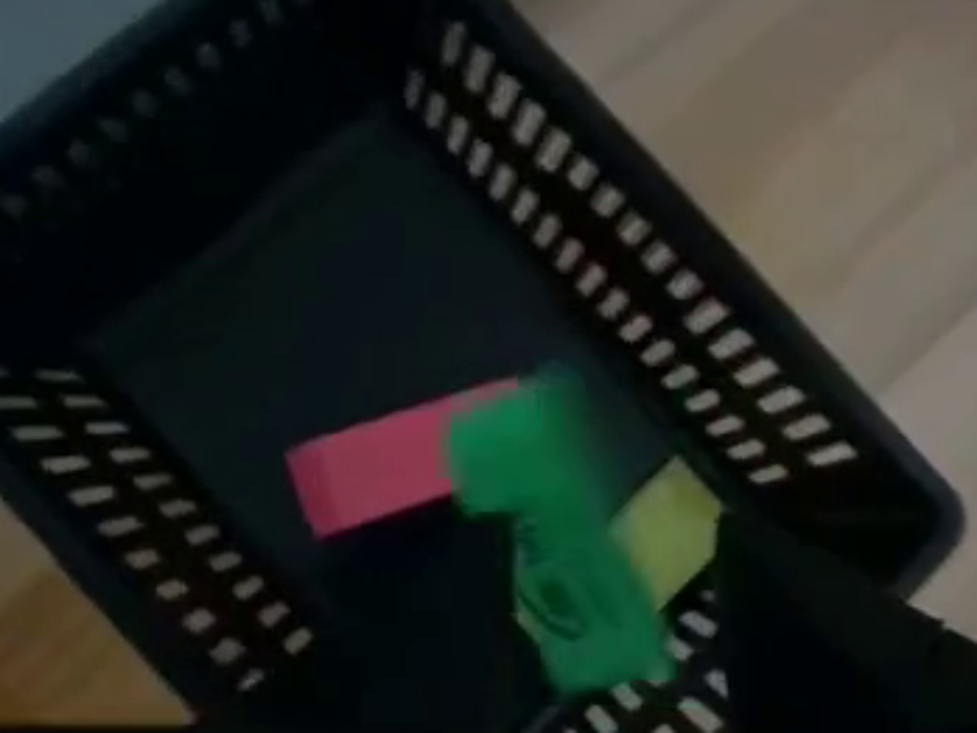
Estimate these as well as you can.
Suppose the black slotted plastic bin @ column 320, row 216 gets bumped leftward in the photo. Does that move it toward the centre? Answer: no
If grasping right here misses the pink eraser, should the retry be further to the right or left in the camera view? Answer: left
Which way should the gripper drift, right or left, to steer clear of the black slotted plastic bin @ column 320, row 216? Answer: right
